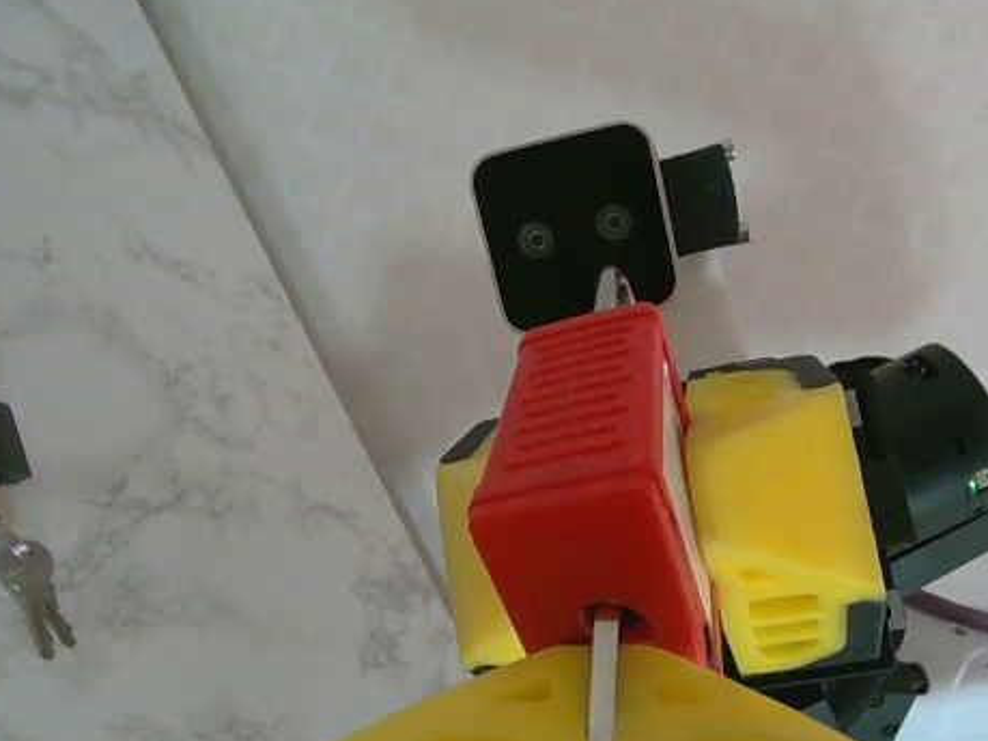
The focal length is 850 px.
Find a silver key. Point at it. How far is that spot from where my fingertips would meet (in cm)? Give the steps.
Where the fingertips would meet: at (599, 696), depth ≈ 9.5 cm
Silver key: at (22, 565), depth ≈ 27.9 cm
Forward = object depth − fingertip depth = 27.9 − 9.5 = 18.4 cm
Right of the fingertips ≈ -19.1 cm
Down from the fingertips ≈ 1.4 cm
Distance = √(forward² + right² + down²) = √(18.4² + (-19.1)² + 1.4²) = 26.6 cm
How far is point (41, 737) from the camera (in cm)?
25.9
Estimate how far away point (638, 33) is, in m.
0.674
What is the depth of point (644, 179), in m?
0.186
